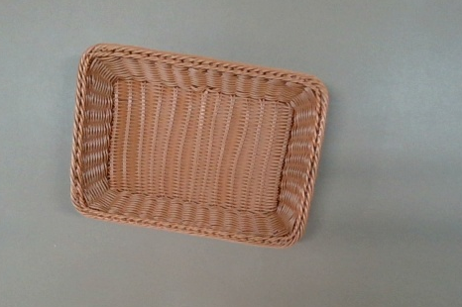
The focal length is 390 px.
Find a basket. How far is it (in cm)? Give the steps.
Pixel: (191, 145)
Edges: (75, 126), (317, 165)
Size in the image = sqrt((317 - 75)**2 + (165 - 126)**2) = 245 px
Physical size ~ 34.4 cm
Distance from the camera = focal length * physical size / size in the image = 390 * 34.4 / 245 = 54.8 cm
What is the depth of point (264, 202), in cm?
60.9
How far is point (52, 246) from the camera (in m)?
0.640
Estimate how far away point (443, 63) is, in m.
0.562
